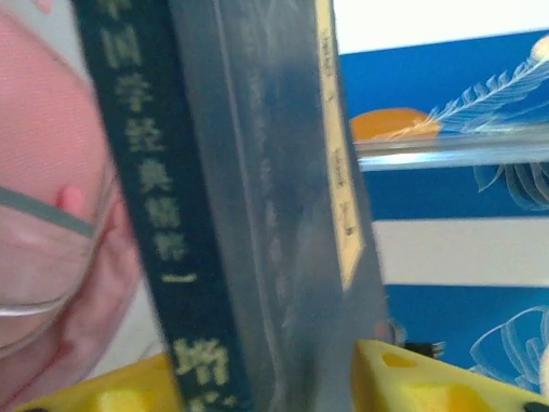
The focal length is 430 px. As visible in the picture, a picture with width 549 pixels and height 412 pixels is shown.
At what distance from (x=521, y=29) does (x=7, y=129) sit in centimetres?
52.3

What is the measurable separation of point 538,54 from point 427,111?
0.174 metres

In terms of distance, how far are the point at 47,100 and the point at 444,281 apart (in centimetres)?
64.1

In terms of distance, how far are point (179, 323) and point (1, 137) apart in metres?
0.202

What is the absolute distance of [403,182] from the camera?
76.8cm

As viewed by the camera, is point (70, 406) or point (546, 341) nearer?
point (70, 406)

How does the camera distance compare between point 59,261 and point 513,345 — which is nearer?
point 59,261

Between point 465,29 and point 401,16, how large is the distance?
0.261 feet

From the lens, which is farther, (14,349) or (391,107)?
(391,107)

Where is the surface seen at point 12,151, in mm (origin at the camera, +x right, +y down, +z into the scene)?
(-131, -27, 212)

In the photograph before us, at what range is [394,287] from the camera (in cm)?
71.7

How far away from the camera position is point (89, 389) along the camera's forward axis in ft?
0.232

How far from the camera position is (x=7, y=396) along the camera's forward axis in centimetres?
22.6

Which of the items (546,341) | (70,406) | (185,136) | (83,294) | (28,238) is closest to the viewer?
(185,136)

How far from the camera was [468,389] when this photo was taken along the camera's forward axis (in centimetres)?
7.0

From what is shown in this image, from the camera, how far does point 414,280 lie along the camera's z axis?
711mm

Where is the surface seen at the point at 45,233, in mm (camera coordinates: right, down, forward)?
(-123, 14, 228)

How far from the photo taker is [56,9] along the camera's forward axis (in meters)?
0.256

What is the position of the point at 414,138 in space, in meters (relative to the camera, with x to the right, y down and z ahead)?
(0.248, -0.119, 0.747)

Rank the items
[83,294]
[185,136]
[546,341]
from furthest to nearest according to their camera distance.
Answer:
[546,341] → [83,294] → [185,136]

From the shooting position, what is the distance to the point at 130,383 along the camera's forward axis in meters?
0.072

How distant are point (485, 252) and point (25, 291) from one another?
2.223 ft

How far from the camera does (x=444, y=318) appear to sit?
682mm
